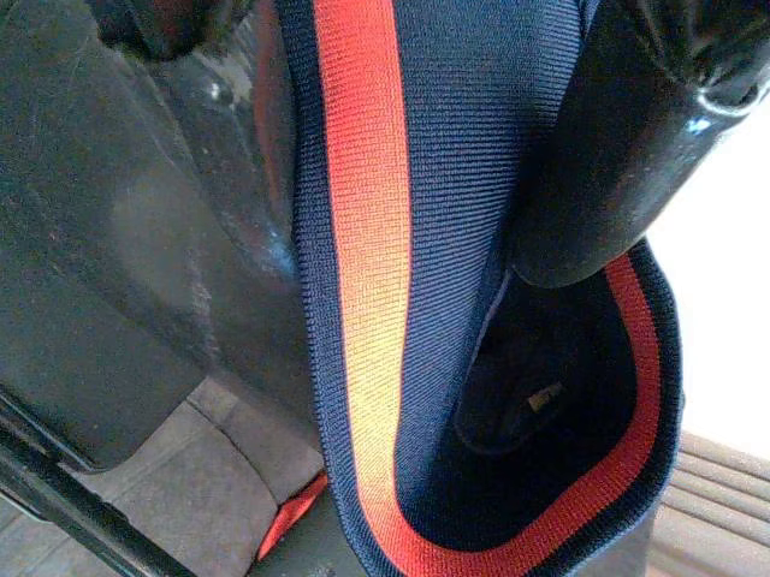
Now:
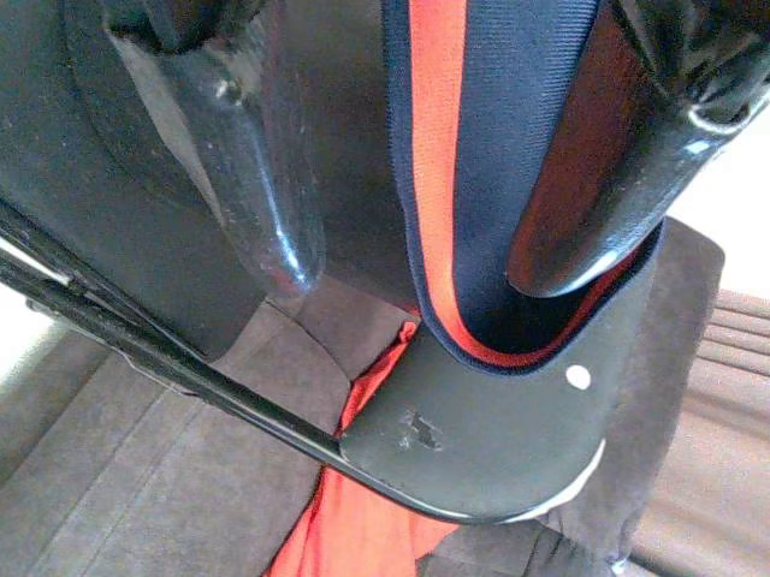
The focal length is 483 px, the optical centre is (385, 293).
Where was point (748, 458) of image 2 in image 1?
out of view
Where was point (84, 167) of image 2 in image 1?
out of view
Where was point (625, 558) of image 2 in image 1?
out of view
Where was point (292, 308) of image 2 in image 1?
[218, 412]
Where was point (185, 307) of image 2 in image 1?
[77, 403]
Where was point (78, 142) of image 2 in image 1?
out of view
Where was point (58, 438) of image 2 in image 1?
out of view
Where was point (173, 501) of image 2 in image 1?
out of view
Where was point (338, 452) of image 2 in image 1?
out of view
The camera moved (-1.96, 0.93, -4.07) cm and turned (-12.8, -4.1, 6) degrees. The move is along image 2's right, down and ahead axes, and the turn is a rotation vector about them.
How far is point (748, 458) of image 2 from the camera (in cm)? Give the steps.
In image 1: out of view, so can't triangulate
Depth ≈ 96.0 cm
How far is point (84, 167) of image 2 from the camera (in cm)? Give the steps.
In image 1: out of view, so can't triangulate
Depth ≈ 28.8 cm
